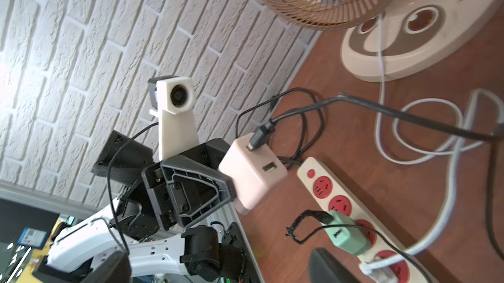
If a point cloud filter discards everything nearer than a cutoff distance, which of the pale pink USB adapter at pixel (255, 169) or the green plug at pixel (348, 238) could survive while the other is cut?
the green plug
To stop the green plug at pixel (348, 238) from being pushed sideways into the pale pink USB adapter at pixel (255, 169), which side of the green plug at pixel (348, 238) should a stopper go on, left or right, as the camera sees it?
left
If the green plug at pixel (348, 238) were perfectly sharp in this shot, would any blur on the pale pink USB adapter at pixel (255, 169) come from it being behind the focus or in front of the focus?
in front of the focus
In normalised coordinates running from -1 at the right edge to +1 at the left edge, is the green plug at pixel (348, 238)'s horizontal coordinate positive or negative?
negative
